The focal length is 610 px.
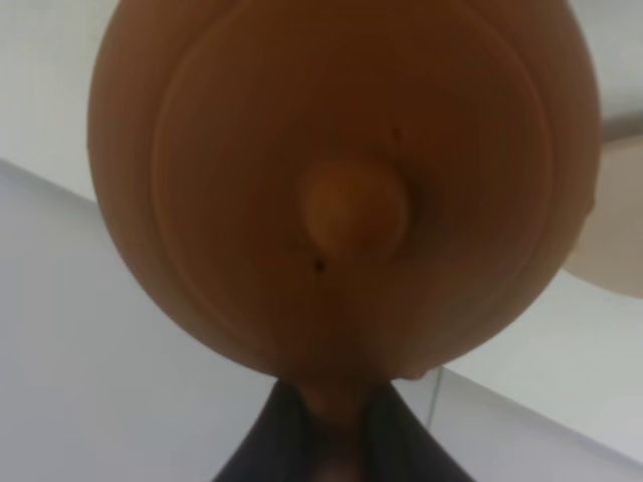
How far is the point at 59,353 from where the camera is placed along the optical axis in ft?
1.289

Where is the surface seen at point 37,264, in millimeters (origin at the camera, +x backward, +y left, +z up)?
(-382, 175, -16)

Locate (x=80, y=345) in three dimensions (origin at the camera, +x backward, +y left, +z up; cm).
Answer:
(-39.5, 15.4, -6.8)

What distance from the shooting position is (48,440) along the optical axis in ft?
1.294

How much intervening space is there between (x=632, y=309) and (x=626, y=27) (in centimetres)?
15.6

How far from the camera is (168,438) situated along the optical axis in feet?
1.334

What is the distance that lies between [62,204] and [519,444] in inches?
12.61

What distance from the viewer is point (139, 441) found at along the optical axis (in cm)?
40.6

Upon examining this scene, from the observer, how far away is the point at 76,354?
0.395m

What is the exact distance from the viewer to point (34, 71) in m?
0.272

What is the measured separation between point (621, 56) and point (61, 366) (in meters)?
0.356

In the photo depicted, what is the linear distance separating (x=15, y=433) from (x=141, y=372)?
8.4 centimetres

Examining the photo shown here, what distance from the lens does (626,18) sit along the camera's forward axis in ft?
0.566

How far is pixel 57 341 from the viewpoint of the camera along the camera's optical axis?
1.287ft

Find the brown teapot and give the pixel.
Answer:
(342, 191)
